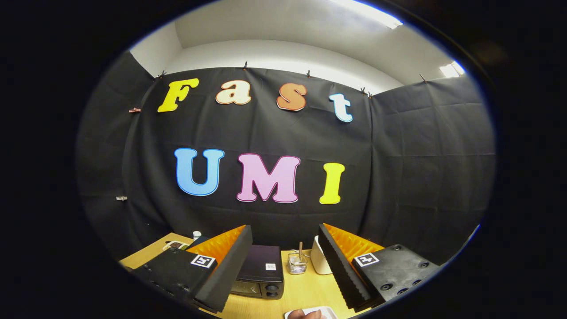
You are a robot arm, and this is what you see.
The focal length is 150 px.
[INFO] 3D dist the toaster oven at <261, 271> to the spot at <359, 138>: 111.8 centimetres
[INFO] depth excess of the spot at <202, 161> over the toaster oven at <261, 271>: 44.8 centimetres
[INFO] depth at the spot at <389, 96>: 89.8 centimetres
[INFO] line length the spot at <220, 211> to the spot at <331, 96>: 121.9 centimetres
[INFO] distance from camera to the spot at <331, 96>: 98.9 centimetres
